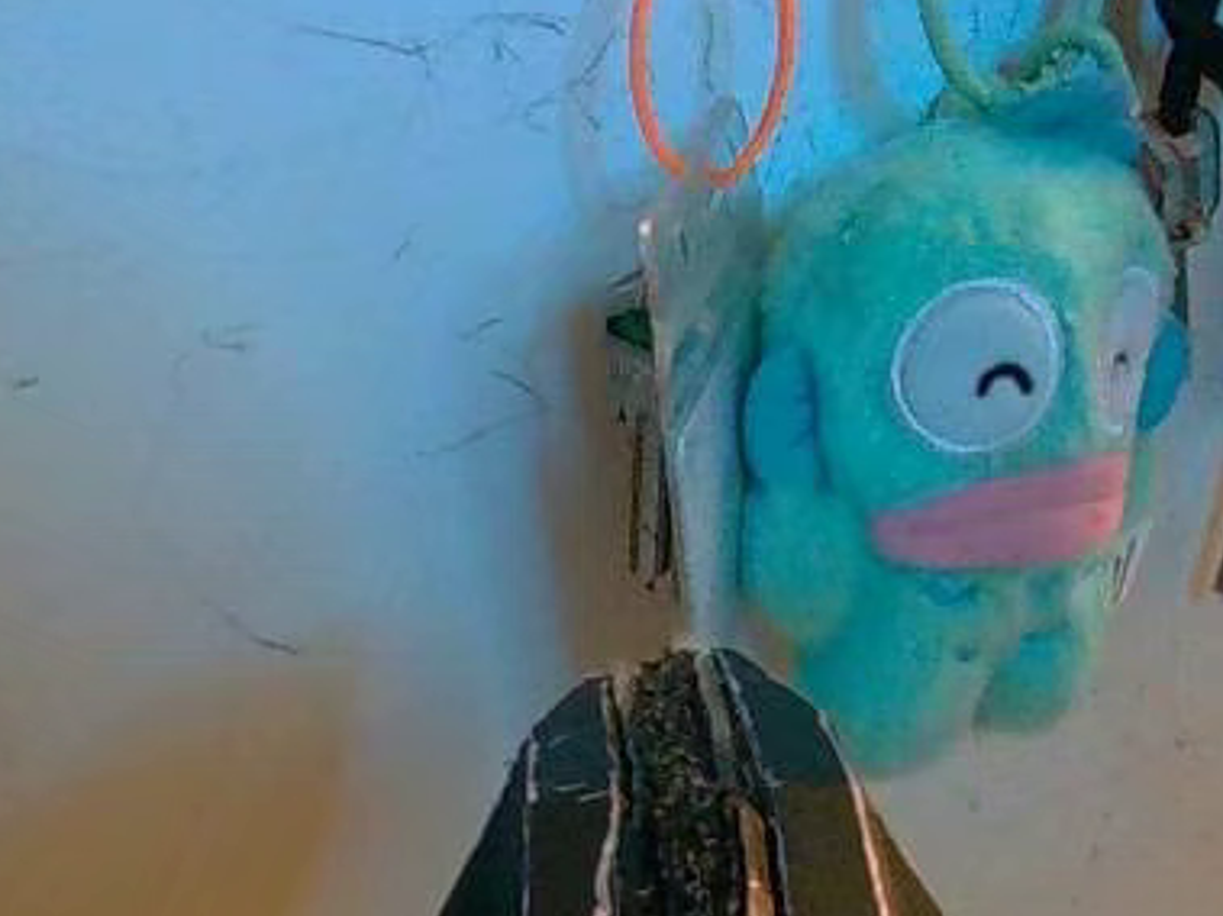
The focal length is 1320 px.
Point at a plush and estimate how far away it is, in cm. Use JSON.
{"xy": [966, 375], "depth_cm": 13.5}
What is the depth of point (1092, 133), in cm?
14.5
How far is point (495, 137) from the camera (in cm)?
13.4
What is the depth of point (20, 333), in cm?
12.2
